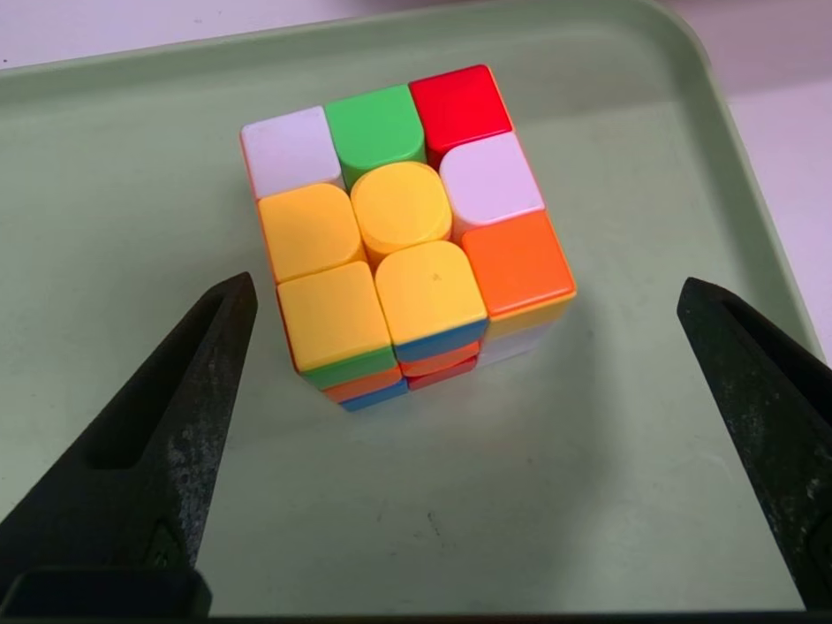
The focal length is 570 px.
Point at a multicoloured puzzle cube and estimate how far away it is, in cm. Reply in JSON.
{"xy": [404, 236], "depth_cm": 11.1}
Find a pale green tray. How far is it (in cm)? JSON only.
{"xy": [36, 253], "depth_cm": 17.1}
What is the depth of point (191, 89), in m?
0.188
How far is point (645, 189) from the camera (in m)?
0.178
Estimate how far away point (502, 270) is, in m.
0.110
